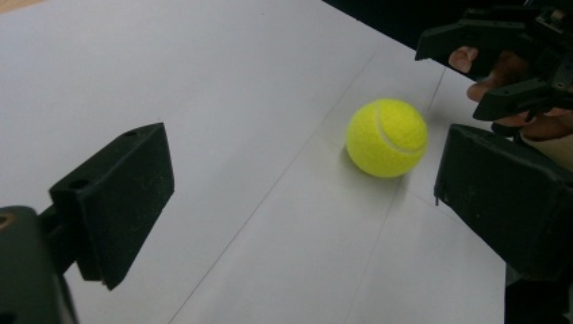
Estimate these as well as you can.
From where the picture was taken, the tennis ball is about 222 millimeters away.
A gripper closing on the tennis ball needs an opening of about 61 millimeters.
